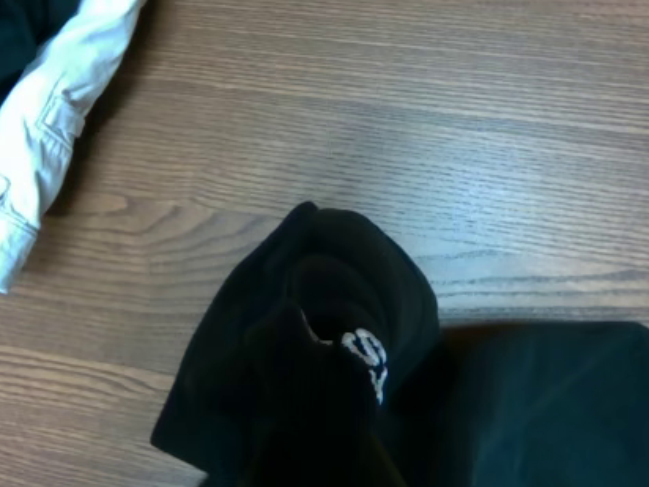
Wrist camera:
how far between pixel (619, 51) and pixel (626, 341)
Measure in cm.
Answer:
I get 20.0 centimeters.
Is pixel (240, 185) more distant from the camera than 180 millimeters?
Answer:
Yes.
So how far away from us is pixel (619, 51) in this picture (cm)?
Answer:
35.3 centimeters.
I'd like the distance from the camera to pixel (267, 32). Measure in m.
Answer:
Roughly 0.372 meters.
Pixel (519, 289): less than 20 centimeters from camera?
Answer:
No.
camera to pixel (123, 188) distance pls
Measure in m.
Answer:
Roughly 0.377 meters.
